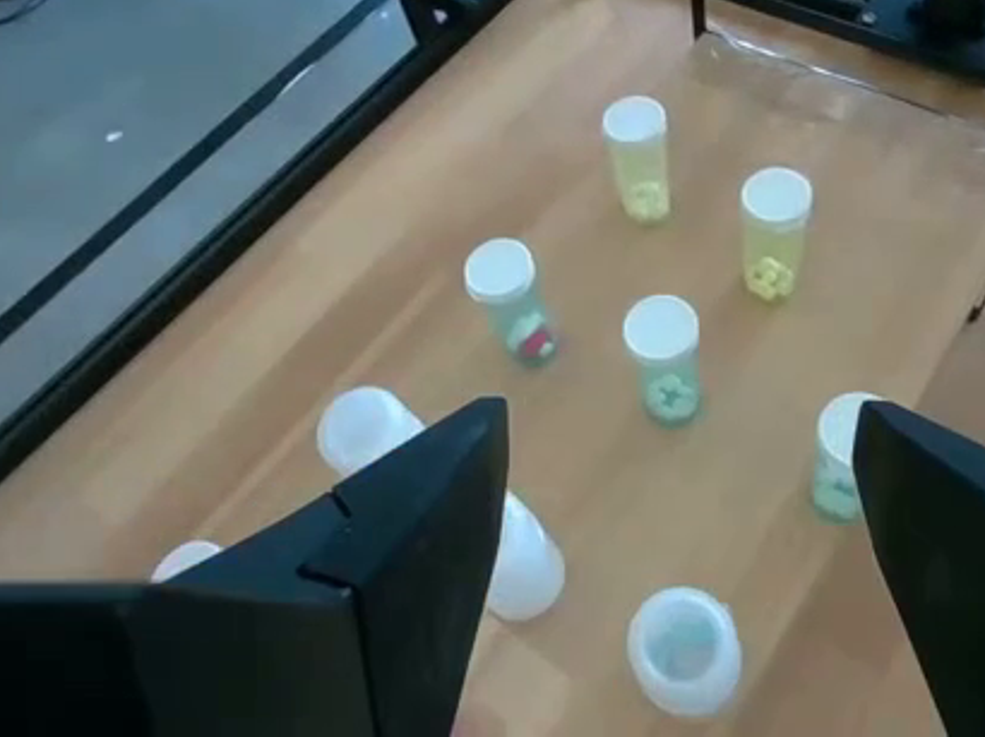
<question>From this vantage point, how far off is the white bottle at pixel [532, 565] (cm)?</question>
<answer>Depth: 26.1 centimetres.</answer>
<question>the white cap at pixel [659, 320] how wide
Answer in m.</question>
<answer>Best guess: 0.026 metres.</answer>
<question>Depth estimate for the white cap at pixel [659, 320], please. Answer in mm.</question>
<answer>I'd estimate 275 millimetres.</answer>
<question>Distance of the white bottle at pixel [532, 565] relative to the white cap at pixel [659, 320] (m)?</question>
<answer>About 0.094 metres apart.</answer>
